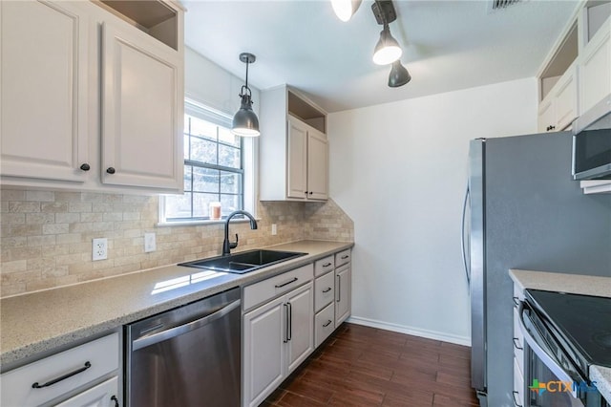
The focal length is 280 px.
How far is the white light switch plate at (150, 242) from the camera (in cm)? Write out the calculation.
Endpoints: (149, 232), (150, 252)
Real span: about 12.3 cm
Apparent span = sqrt((150 - 149)^2 + (252 - 232)^2) = 20 px
Depth = focal length * real span / apparent span = 280 * 12.3 / 20 = 172.2 cm
